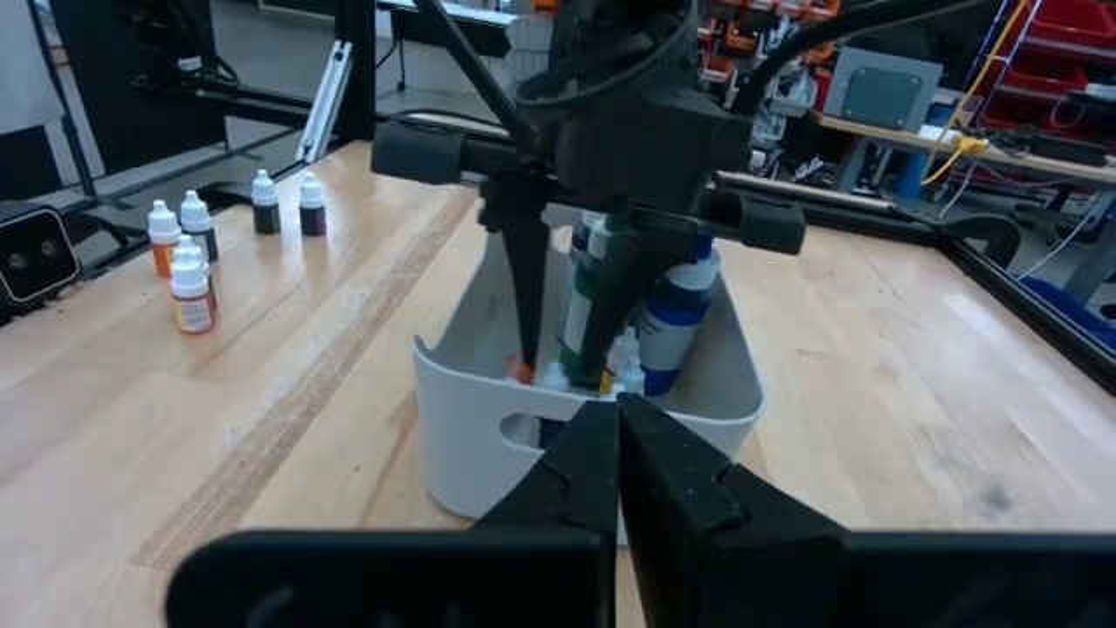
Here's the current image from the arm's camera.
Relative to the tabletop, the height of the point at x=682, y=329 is 5 cm.
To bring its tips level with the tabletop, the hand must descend 14 cm.
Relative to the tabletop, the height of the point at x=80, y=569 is 0 cm.
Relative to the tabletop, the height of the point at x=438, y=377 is 8 cm.
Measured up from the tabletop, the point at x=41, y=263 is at 2 cm.
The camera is 20 cm above the tabletop.
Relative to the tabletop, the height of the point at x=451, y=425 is 6 cm.
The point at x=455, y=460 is 4 cm above the tabletop.
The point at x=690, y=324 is 5 cm above the tabletop.
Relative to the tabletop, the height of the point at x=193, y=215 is 3 cm.
